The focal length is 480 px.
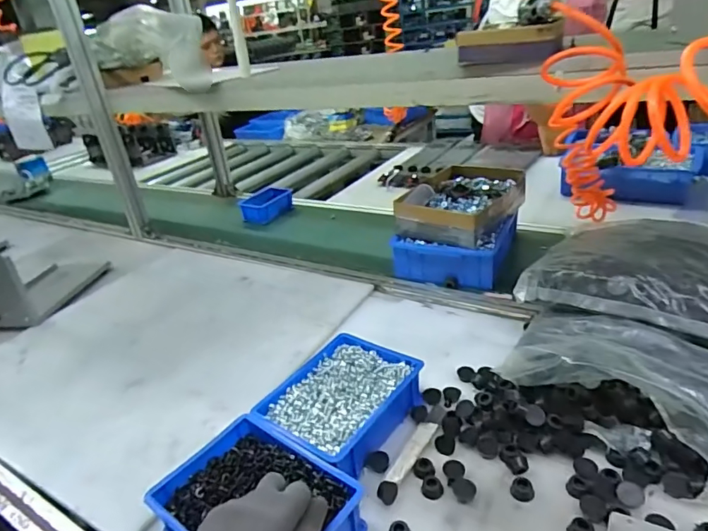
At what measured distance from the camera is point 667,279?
618 mm

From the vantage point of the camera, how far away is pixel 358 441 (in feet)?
1.846

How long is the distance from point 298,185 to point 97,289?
0.968 metres

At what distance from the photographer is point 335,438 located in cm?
57.1

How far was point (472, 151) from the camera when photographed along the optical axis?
1695mm

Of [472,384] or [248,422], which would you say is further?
[472,384]

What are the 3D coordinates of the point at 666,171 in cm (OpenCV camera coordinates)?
(72.4, -22.0, 113.3)

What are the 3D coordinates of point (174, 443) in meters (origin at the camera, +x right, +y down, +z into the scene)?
(-0.252, 0.251, 0.675)

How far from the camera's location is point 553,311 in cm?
70.3

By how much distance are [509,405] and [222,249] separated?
0.860 m

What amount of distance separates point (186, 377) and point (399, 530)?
42.1 centimetres

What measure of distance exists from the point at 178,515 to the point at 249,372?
28.3cm

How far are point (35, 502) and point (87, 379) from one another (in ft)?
0.740

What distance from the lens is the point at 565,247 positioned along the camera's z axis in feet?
2.490

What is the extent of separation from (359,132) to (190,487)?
1936 mm

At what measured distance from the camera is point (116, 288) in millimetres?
1083

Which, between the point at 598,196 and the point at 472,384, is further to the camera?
the point at 598,196

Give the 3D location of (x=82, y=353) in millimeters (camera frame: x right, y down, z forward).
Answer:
(-506, 164, 889)

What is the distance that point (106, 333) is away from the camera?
0.946 meters

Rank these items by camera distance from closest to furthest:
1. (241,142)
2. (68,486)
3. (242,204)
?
(68,486), (242,204), (241,142)

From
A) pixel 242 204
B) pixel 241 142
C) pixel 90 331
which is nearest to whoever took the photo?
pixel 90 331

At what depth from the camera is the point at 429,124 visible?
2669mm

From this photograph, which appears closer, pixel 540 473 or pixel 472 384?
pixel 540 473
